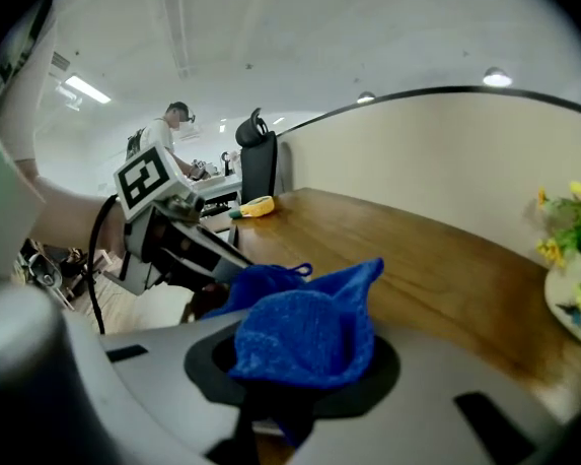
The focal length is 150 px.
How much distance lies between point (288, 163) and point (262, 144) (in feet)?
0.549

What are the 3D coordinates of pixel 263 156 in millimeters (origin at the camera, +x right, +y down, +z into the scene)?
(-139, -378, 716)

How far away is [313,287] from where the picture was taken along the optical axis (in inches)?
3.95

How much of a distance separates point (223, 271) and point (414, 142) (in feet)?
1.320

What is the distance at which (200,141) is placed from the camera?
152.57 inches

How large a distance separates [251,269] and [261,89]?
14.135 feet

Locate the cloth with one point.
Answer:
(305,328)

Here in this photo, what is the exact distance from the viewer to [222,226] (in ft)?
1.349

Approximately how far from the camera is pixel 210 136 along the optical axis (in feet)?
12.748

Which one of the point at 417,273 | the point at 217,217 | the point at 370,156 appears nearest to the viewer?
the point at 417,273

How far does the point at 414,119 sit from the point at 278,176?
78.2 cm

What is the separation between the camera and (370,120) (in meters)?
0.300

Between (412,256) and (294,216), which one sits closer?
(412,256)

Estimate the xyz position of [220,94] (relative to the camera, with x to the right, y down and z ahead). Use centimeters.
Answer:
(-160.4, -307.5, 258.1)

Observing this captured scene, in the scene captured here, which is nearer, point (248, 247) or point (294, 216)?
point (248, 247)

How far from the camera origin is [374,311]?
13.6 cm

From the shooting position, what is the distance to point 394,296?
0.143 meters

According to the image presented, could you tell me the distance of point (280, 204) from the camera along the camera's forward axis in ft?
1.652
